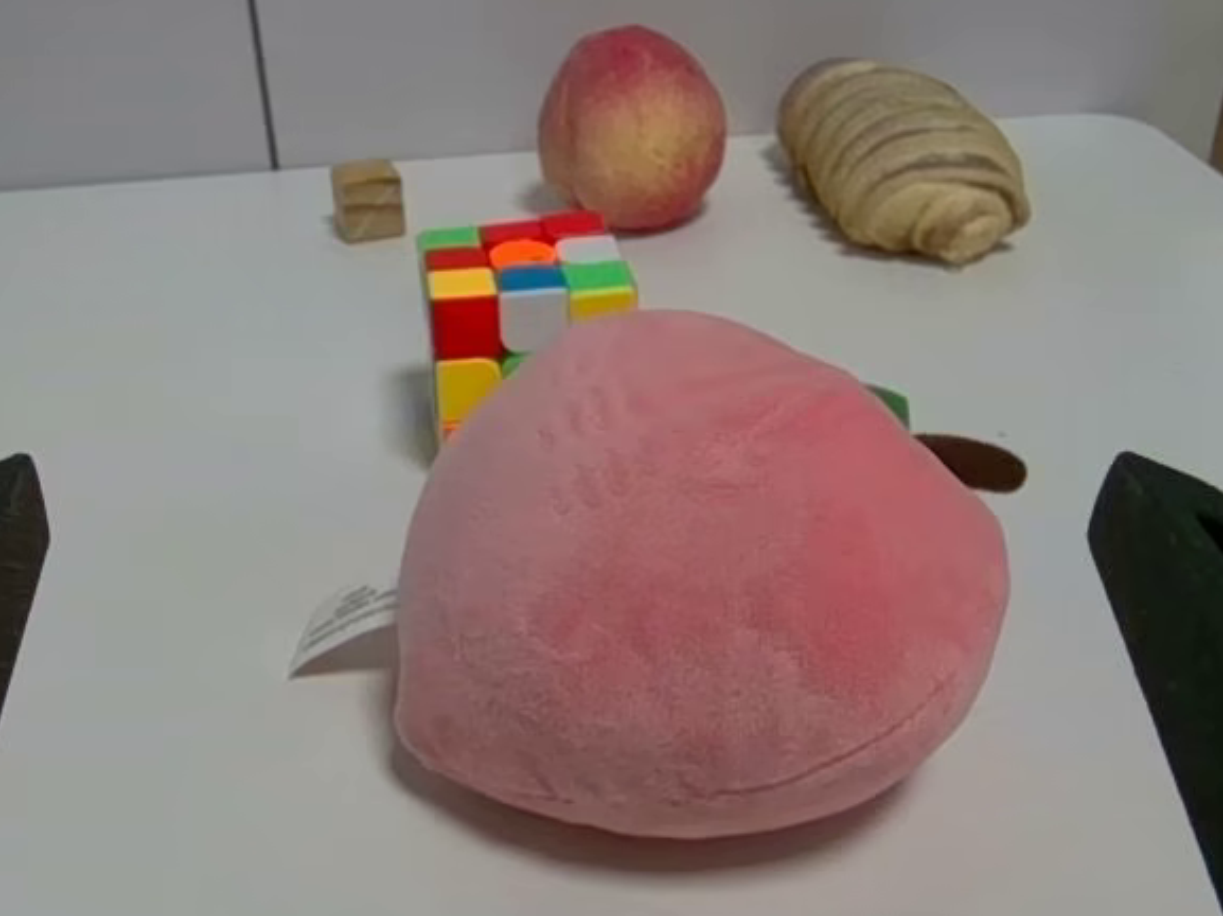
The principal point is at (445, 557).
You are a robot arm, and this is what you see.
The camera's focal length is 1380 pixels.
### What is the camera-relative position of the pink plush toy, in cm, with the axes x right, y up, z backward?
(4.4, -0.3, -23.5)

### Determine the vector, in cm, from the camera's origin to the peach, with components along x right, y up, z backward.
(7.2, 16.7, -51.5)

